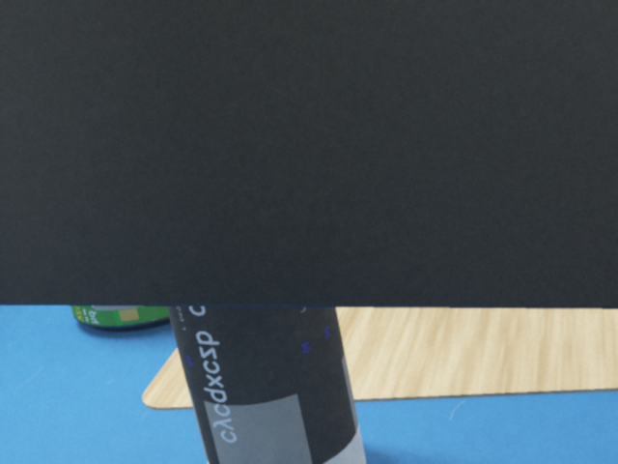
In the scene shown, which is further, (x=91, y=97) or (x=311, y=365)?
(x=311, y=365)

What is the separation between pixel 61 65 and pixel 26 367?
266 mm

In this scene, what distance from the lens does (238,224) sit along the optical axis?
0.616ft

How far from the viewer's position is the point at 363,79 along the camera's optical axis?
0.548ft

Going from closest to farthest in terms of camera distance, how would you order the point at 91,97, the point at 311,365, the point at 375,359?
the point at 91,97, the point at 311,365, the point at 375,359

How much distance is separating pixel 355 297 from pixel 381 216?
17mm

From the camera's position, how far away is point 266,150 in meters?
0.18

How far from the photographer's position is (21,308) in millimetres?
496

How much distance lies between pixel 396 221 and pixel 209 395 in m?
0.13

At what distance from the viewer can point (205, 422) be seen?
0.967 ft

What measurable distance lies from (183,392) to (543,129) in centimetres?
24.7

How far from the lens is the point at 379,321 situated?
0.41m

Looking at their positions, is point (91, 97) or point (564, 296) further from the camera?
point (91, 97)

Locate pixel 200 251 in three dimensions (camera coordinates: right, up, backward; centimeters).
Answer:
(-2.0, -0.4, -19.3)

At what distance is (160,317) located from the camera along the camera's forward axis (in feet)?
1.43

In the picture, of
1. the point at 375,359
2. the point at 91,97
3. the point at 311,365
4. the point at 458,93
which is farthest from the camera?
the point at 375,359

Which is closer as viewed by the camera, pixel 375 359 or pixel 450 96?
pixel 450 96

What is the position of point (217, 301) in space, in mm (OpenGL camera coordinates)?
(-17, -13, -196)

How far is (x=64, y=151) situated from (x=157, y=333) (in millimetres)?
249

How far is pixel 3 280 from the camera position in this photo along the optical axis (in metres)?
0.22

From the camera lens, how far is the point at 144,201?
194 mm

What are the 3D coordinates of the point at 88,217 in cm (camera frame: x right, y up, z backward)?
(-4.3, 0.3, -20.1)

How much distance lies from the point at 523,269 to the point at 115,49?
8.0 centimetres
